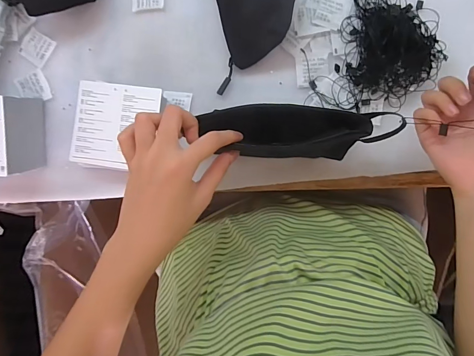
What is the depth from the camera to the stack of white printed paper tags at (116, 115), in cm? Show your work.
Opposite edges: (121, 84), (110, 168)
Real size parallel to the image plane ≈ 10.2 cm
Size in pixels = √((121 - 110)² + (168 - 84)²) = 85 px
Focal length ≈ 340 px
Distance = focal length × real size / size in pixels = 340 × 10.2 / 85 = 40.8 cm
